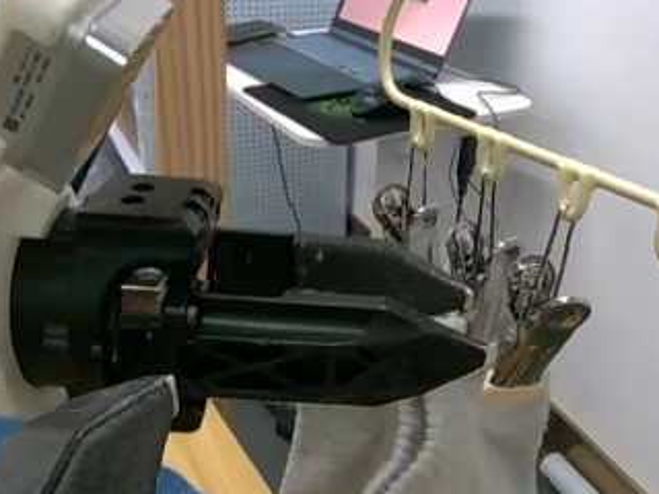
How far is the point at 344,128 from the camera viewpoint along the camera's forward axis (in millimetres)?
1037

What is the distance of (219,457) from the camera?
1.543 feet

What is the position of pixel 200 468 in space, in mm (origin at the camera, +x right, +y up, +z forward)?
(-74, -128, 463)

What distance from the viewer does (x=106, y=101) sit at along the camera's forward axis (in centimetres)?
16.9

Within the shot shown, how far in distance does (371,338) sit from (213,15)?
45.9 cm

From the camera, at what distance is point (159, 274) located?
190 mm

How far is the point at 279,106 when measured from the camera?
1.099m

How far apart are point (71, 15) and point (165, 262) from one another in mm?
59

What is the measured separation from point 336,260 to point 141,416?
136mm

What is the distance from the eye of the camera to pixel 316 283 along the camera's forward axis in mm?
229

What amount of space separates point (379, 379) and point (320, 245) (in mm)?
51

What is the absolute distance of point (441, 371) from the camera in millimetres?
195

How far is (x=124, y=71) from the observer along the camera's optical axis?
0.165 m

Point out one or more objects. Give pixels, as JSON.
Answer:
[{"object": "clip", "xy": [534, 336]}]

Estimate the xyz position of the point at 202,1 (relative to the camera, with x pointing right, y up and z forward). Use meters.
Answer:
(-0.089, 0.174, 0.589)
